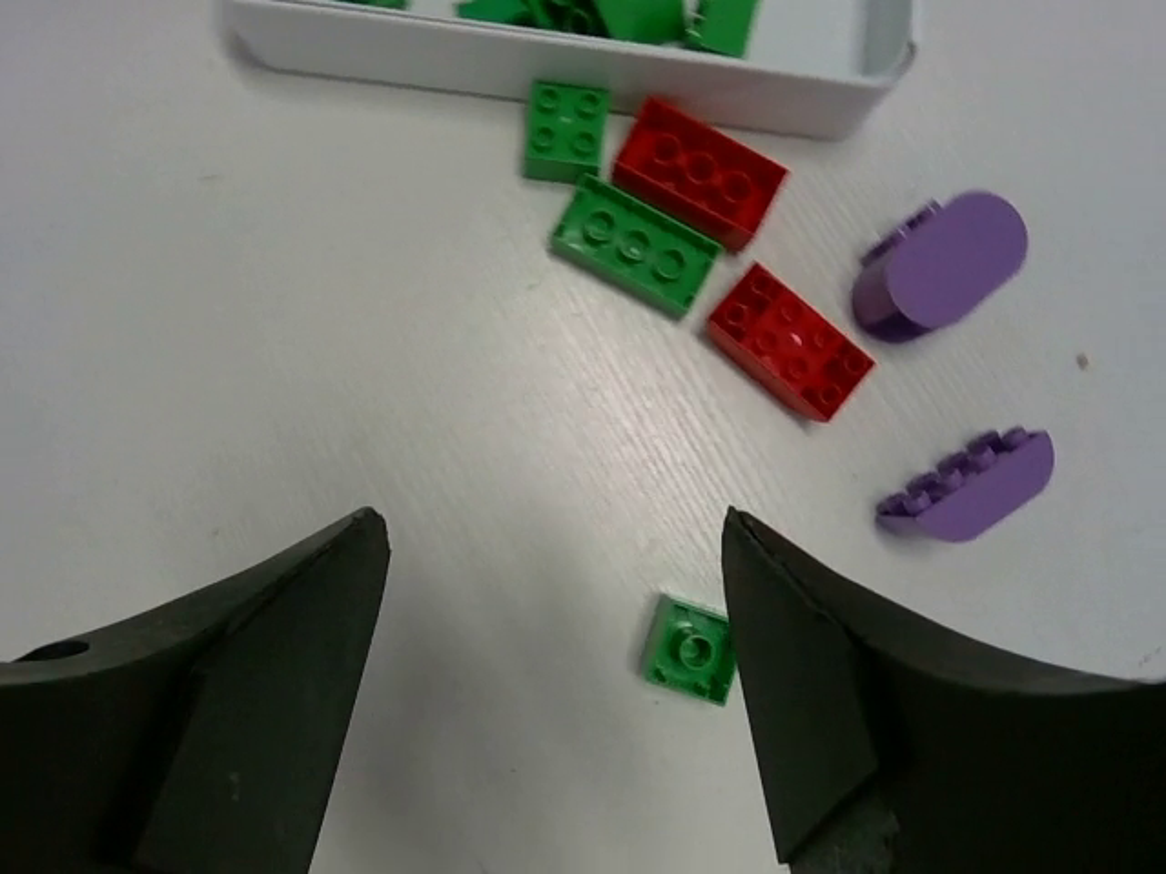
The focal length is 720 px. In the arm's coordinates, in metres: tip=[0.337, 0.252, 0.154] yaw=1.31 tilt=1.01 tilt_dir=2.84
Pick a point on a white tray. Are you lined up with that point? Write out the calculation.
White tray: at (798, 71)
Where the gripper would land if lowered vertically: (545, 529)
Error right in the picture: about 0.090 m
Error up in the picture: about 0.169 m
Picture right, in the arm's axes = (cos(yaw), sin(yaw)) = (cos(1.31), sin(1.31)) = (0.258, 0.966)
Picture up, in the arm's axes = (-sin(yaw), cos(yaw)) = (-0.966, 0.258)
Move = error right * picture right + error up * picture up = 0.090 * (0.258, 0.966) + 0.169 * (-0.966, 0.258) = (-0.140, 0.131) m
Target = tip + move = (0.337, 0.252) + (-0.140, 0.131) = (0.197, 0.383) m
Distance to move = sqrt((-0.140)^2 + 0.131^2) = 0.192 m
Lined up (within 0.02 m)? 0.192 >= 0.02, so no
